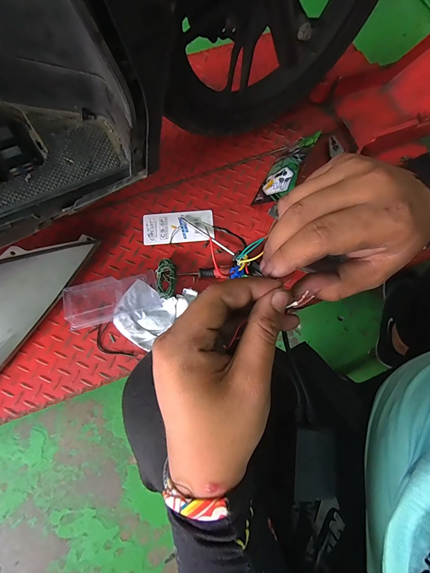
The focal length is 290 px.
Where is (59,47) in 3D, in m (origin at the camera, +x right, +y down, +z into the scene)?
(-0.160, -0.246, 0.297)

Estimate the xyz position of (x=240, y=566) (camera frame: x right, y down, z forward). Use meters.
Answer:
(0.015, 0.162, 0.170)

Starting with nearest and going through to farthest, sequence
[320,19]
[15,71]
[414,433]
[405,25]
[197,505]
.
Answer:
[197,505] < [414,433] < [15,71] < [320,19] < [405,25]

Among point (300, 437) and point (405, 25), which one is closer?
point (300, 437)

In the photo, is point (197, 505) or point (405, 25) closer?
point (197, 505)

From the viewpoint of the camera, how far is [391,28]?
3.281 ft

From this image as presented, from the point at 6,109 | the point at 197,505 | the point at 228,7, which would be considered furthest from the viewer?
the point at 228,7

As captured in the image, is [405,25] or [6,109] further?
[405,25]

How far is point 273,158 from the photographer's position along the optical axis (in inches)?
25.94

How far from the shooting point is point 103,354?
556 millimetres

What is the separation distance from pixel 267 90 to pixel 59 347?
26.73 inches

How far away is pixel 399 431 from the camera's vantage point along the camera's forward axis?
0.265 meters

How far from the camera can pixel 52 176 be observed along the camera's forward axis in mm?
335

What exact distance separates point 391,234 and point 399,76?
2.379ft

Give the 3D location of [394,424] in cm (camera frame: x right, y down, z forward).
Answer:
(16.9, 13.0, 27.2)

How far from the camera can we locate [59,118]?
36.4 centimetres

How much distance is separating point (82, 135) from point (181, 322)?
1.048ft

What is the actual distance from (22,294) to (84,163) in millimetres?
316

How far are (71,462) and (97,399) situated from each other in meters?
0.137

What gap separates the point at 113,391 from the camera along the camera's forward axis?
2.251ft

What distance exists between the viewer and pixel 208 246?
0.598 metres

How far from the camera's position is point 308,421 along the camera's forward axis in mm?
231

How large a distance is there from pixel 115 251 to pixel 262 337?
50.5cm
